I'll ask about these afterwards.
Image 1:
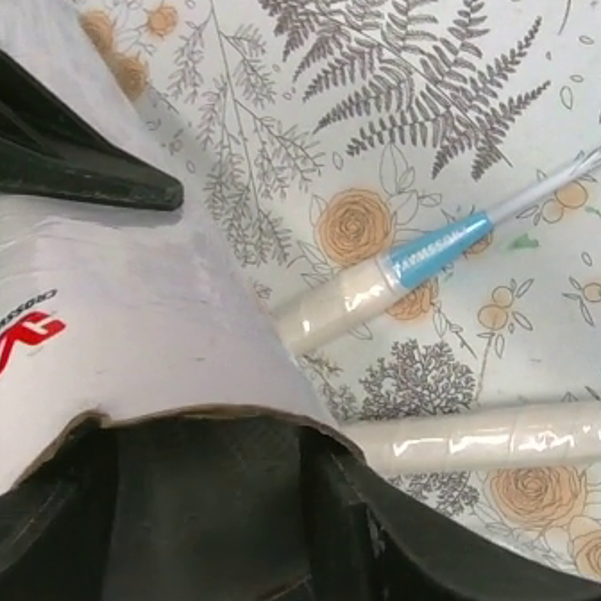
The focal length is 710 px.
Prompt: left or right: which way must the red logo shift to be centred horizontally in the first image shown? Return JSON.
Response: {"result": "right"}

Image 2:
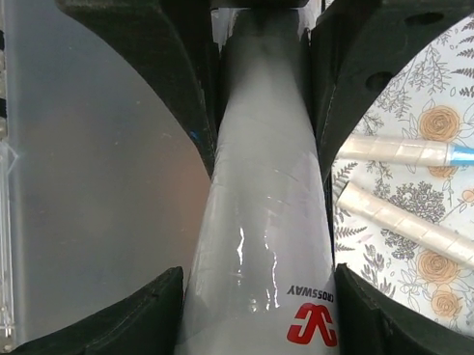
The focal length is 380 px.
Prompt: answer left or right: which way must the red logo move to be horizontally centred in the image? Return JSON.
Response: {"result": "left"}

